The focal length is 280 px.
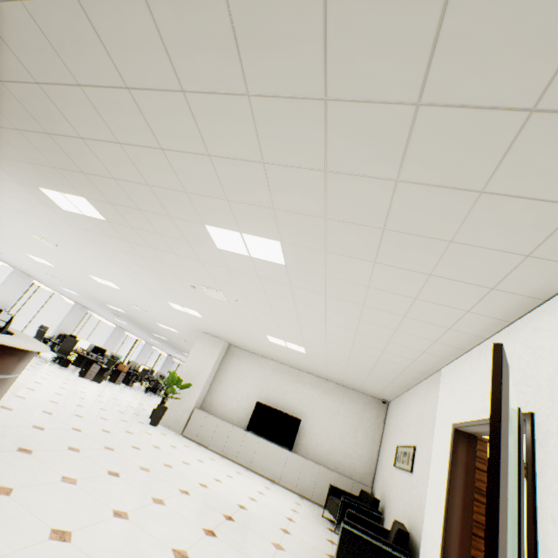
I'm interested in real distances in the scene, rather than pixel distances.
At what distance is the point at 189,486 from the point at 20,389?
14.0 feet

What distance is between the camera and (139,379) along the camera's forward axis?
14391 millimetres

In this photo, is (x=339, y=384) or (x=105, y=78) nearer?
(x=105, y=78)

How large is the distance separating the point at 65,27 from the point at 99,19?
1.11 ft

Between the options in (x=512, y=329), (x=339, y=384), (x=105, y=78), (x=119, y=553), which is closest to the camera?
(x=105, y=78)

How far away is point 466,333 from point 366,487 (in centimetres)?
582

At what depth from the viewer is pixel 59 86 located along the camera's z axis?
7.54 feet

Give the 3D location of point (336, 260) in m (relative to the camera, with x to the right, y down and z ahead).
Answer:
(0.61, -0.20, 2.96)

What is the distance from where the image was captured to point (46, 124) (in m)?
2.80

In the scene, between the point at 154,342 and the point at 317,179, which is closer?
the point at 317,179

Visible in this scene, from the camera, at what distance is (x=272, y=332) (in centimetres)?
638

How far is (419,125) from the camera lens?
1.54 m

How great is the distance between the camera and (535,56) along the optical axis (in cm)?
116

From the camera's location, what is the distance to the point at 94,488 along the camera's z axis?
3117mm

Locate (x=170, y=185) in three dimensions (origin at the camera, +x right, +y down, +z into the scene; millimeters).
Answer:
(-1133, -978, 2912)

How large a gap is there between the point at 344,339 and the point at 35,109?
4.99m

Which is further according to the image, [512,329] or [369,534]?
[369,534]

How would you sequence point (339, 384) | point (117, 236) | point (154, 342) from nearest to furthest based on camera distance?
point (117, 236) < point (339, 384) < point (154, 342)

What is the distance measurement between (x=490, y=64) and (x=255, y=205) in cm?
187

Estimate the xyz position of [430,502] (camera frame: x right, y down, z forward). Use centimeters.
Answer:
(192, 284, 354)

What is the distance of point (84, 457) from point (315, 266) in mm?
4065

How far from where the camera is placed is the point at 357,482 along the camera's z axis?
7.07 meters

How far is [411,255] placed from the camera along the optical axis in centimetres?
246
